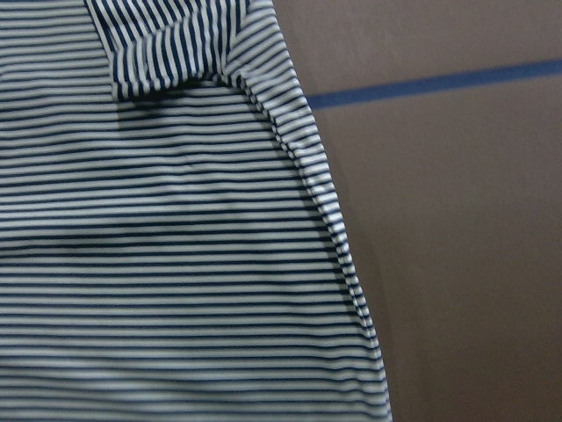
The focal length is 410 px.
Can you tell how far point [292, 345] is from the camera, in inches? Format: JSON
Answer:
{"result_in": 9.4}
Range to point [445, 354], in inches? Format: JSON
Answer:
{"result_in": 9.2}
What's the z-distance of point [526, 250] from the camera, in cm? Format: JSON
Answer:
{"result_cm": 23.9}
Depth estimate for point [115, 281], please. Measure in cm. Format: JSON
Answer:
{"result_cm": 25.0}
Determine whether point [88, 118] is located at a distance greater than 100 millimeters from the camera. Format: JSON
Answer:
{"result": true}
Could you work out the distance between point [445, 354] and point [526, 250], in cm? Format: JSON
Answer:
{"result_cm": 7.8}
